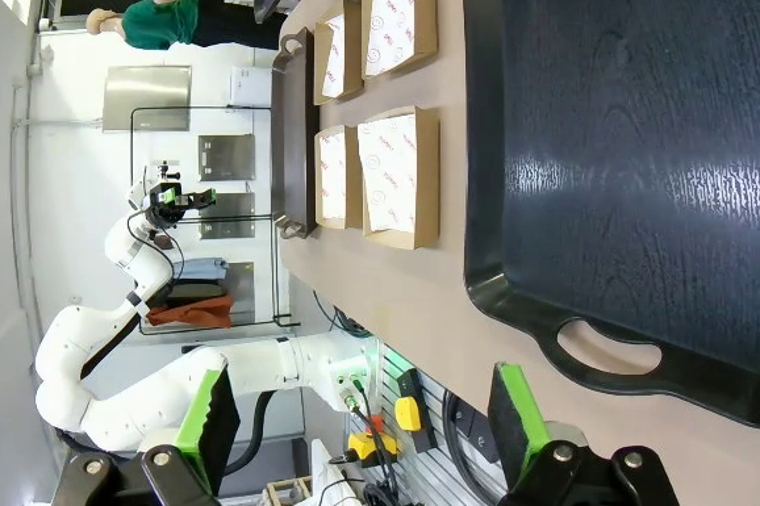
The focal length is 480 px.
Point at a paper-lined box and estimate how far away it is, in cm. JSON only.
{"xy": [337, 145], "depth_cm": 67.7}
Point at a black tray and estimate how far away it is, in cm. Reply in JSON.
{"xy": [287, 83], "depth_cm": 99.2}
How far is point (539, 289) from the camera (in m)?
0.338
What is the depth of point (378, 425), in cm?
93.9
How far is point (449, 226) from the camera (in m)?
0.452
